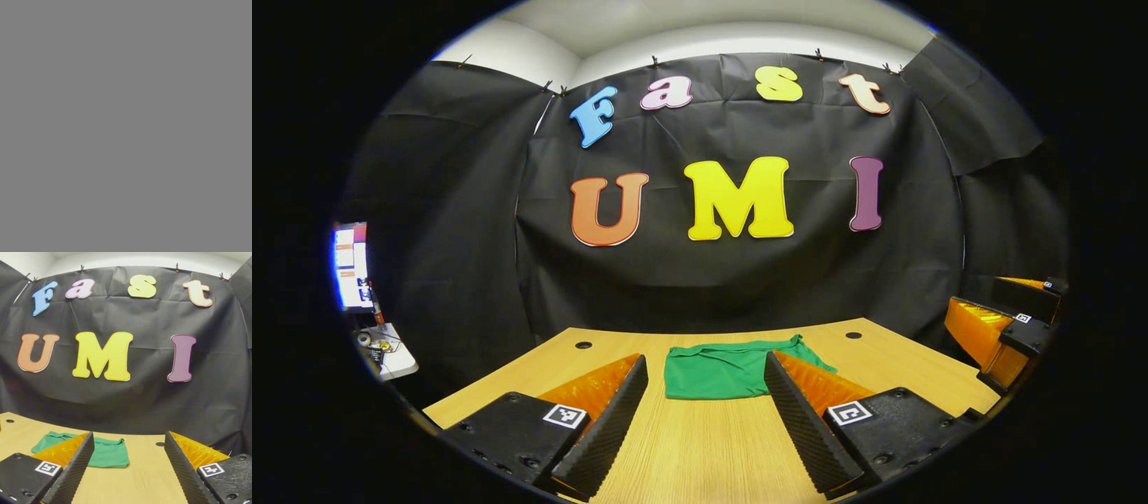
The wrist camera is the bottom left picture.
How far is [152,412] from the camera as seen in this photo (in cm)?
79.7

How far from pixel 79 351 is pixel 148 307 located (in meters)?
0.53

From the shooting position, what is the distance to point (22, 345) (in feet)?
2.60

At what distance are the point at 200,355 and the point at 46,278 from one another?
148.9 centimetres

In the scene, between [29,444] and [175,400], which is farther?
[175,400]

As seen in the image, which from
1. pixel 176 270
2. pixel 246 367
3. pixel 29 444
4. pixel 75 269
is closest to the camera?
pixel 29 444

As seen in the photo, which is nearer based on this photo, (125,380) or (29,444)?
(29,444)

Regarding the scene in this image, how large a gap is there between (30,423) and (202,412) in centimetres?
101.6

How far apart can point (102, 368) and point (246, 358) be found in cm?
89.1

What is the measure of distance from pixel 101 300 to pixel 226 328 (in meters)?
0.85

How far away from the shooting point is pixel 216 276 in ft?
2.33

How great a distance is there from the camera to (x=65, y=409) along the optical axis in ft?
2.63

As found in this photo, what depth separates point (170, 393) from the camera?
0.78 metres

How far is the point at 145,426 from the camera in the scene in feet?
2.64

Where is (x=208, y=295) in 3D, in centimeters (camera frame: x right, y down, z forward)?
(57.3, -64.4, 72.3)

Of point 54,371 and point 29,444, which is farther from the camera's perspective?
point 54,371

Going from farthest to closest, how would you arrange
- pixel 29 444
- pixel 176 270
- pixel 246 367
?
1. pixel 176 270
2. pixel 246 367
3. pixel 29 444

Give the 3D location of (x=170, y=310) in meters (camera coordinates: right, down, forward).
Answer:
(0.279, -0.474, 0.776)

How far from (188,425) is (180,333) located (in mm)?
613

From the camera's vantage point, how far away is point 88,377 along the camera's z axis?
81.3 centimetres

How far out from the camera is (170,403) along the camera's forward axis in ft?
2.55

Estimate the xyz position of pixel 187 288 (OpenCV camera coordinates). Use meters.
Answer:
(0.430, -0.708, 0.756)

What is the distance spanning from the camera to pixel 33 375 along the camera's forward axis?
0.78 m
